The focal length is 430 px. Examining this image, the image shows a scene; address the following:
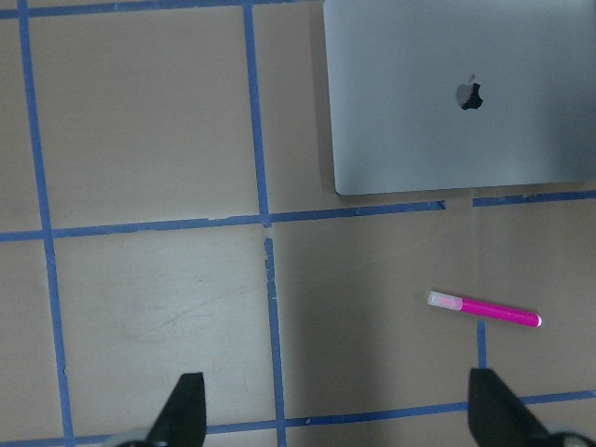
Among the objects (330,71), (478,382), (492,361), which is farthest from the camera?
(492,361)

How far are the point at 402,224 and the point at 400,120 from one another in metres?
0.116

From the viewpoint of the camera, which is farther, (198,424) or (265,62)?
(265,62)

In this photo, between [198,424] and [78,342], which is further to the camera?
[78,342]

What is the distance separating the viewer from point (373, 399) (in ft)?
1.651

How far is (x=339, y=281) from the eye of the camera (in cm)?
49.3

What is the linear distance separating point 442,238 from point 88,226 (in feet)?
1.306

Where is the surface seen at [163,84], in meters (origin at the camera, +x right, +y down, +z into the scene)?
(-0.149, -0.154, 0.470)

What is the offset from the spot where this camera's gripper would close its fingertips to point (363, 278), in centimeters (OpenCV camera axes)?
(6.0, 0.4, 33.4)

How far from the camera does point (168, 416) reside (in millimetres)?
117

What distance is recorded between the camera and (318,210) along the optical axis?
48.6cm

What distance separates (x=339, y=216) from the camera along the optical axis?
48.8 cm

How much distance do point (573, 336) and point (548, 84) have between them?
29.5cm

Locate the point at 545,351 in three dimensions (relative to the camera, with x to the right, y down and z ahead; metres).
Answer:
(0.290, 0.150, 0.510)

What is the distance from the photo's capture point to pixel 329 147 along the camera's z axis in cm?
48.3

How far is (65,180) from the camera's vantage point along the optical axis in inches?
18.56

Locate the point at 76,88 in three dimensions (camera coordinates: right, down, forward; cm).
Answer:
(-24.2, -14.7, 46.6)

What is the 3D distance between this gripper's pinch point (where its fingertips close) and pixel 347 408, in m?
0.378

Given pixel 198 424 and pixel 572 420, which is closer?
pixel 198 424

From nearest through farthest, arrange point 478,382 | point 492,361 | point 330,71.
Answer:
point 478,382, point 330,71, point 492,361

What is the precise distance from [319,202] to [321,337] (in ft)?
0.508

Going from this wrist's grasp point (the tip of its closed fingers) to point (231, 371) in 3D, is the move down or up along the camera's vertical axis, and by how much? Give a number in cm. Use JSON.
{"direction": "down", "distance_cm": 10.9}

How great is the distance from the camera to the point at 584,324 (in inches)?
20.10

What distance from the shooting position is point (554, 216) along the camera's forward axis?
50.0 cm

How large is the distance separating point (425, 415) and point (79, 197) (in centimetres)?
46.6

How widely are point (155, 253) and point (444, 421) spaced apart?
0.388m

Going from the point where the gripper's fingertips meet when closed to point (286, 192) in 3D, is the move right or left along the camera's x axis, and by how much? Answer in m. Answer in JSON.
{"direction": "left", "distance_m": 0.028}
